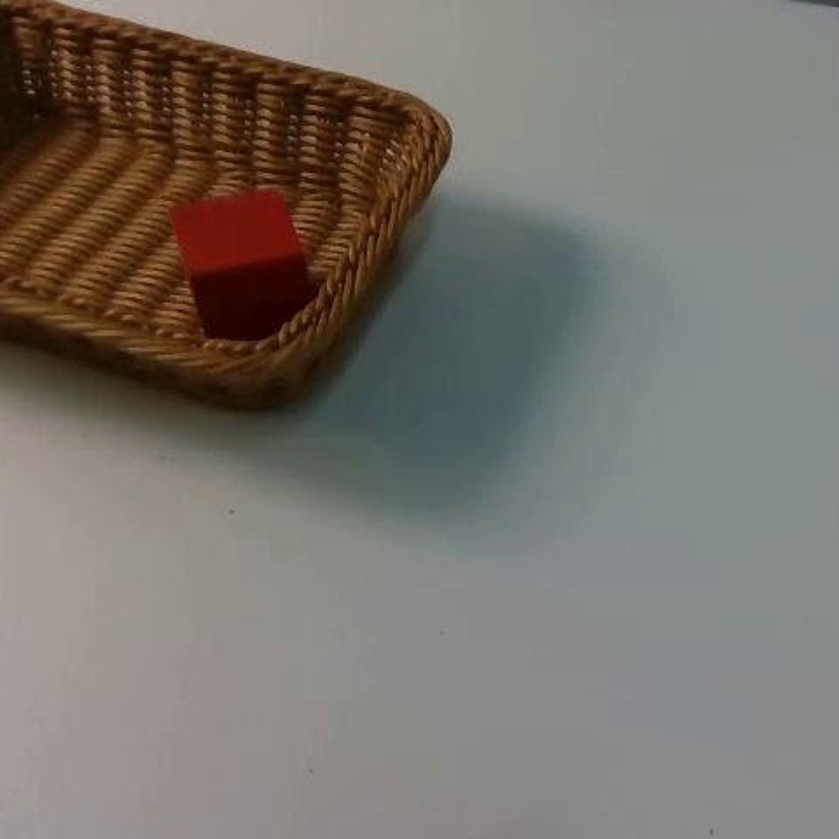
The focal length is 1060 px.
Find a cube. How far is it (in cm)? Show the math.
Pixel: (240, 243)
Opposite edges: (190, 281), (302, 247)
Apparent span = sqrt((302 - 190)^2 + (281 - 247)^2) = 117 px
Physical span ≈ 5.0 cm
Distance from the camera = focal length * physical span / apparent span = 1060 * 5.0 / 117 = 45.3 cm
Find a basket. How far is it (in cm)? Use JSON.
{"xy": [123, 121], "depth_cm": 57.8}
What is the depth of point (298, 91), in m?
0.539
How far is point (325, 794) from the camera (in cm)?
37.2
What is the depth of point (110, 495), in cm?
44.5
